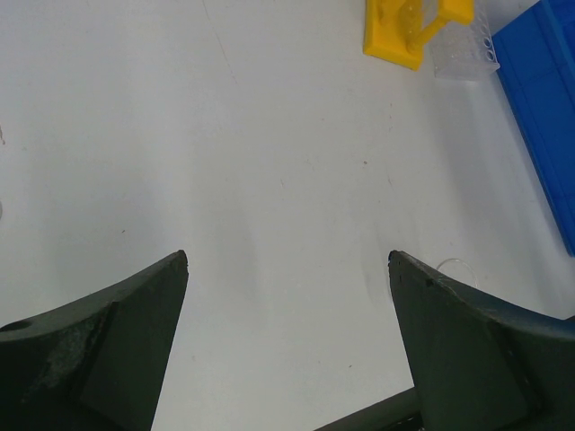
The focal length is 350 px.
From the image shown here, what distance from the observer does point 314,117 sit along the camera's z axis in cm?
38.1

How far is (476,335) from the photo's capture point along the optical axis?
7.6cm

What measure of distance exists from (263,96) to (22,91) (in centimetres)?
20.9

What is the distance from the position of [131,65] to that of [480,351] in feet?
1.16

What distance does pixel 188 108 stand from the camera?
334mm

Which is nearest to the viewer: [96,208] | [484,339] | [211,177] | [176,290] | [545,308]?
[484,339]

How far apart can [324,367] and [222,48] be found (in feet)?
1.10

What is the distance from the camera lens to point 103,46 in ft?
1.04

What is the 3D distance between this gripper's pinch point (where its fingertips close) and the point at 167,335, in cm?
5.4

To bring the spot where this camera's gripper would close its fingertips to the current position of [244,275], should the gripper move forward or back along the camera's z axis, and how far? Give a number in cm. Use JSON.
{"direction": "forward", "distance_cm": 17.7}

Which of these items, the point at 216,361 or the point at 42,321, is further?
the point at 216,361

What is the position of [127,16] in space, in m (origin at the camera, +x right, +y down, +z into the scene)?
(-0.154, -0.190, 0.328)

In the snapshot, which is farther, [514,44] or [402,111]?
[514,44]

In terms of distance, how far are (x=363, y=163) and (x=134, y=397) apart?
13.30 inches

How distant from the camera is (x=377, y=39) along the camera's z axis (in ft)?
1.34

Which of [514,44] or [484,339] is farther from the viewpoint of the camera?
[514,44]

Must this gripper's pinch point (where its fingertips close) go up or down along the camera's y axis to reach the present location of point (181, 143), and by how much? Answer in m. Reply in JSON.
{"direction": "up", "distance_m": 0.088}

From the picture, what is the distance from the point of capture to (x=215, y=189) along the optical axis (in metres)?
0.33

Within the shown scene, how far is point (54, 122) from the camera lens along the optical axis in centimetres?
29.2

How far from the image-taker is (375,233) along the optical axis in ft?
1.26

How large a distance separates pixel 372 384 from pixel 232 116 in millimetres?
304

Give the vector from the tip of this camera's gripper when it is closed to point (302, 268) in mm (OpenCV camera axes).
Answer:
(13, 31, 198)

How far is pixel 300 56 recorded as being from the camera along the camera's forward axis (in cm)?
38.8

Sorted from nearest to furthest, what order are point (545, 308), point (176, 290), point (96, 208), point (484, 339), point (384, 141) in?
point (484, 339) → point (176, 290) → point (96, 208) → point (384, 141) → point (545, 308)

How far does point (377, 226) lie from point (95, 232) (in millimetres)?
275

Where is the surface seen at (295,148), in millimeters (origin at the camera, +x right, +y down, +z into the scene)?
(5, -73, 366)

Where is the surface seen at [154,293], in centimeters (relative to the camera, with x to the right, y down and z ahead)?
(-4.5, 2.5, 11.6)
